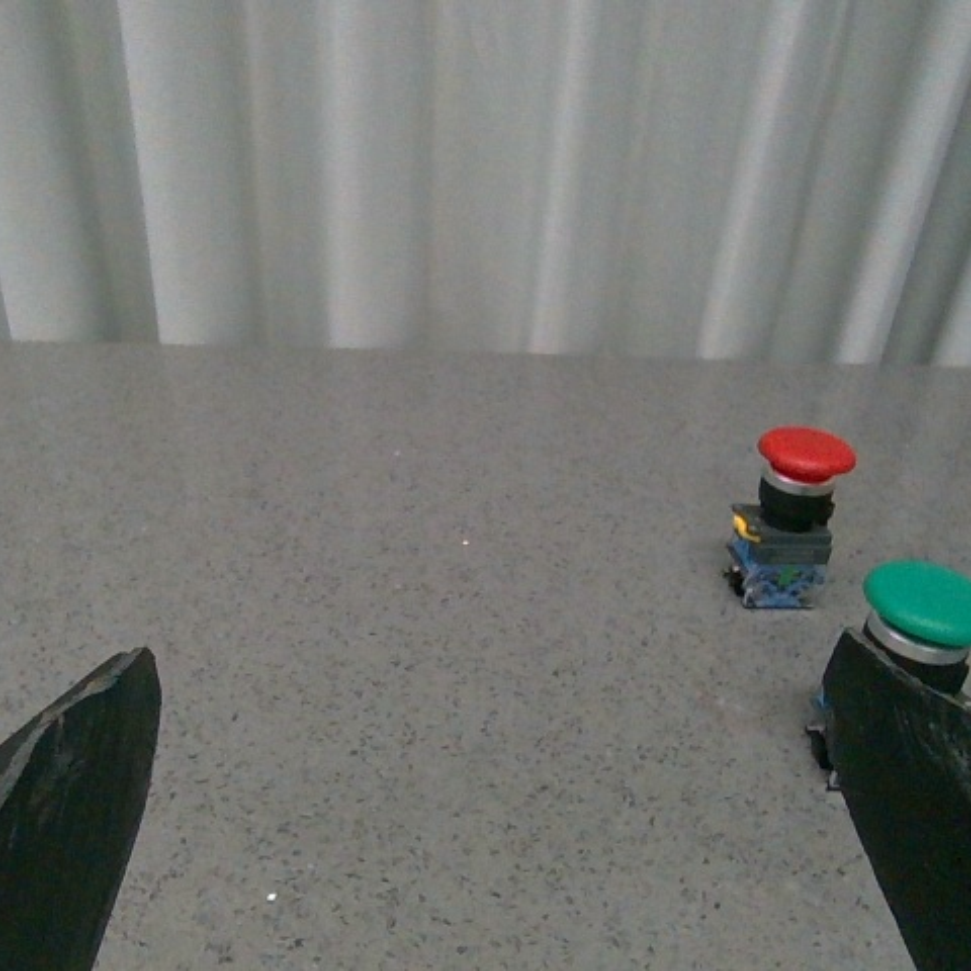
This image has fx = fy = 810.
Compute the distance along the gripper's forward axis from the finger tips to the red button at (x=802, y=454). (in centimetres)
21.9cm
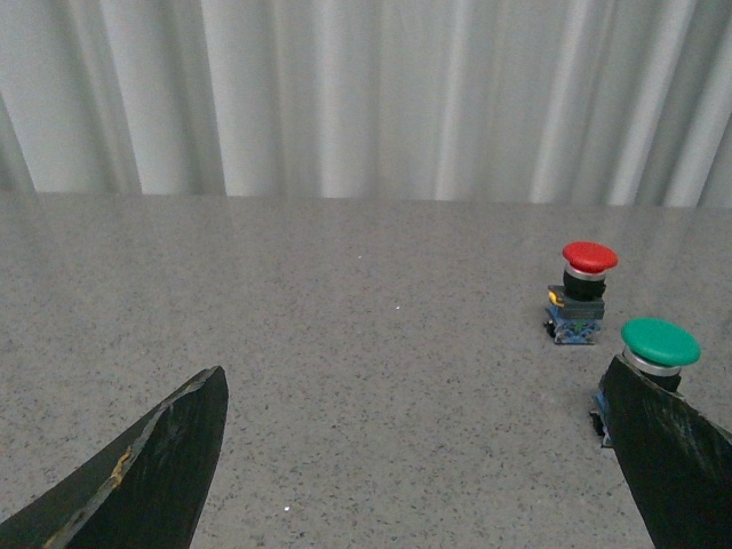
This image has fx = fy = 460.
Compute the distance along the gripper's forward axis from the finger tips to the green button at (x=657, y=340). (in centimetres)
12.0cm
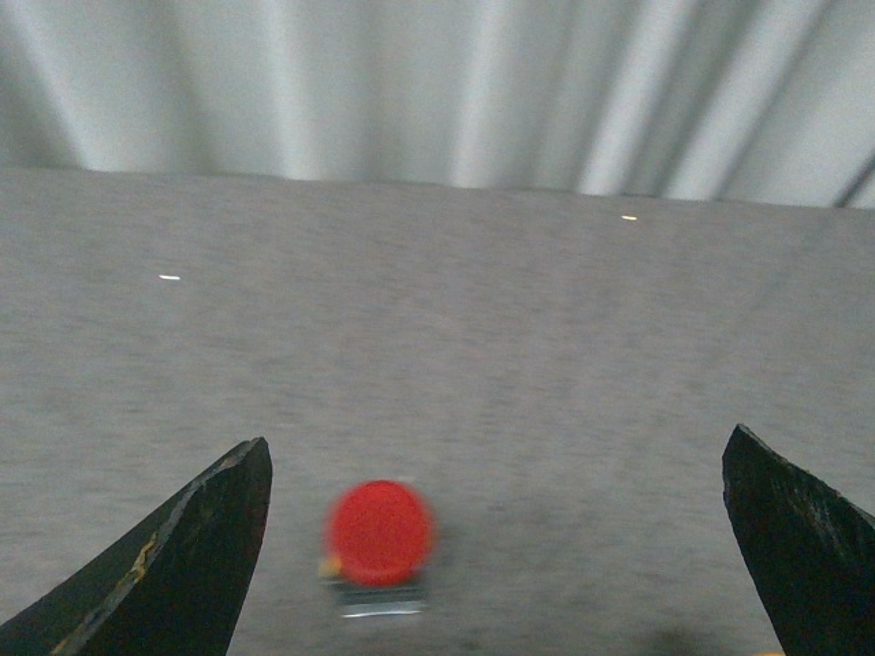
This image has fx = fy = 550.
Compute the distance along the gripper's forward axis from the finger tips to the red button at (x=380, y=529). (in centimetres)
5.6cm
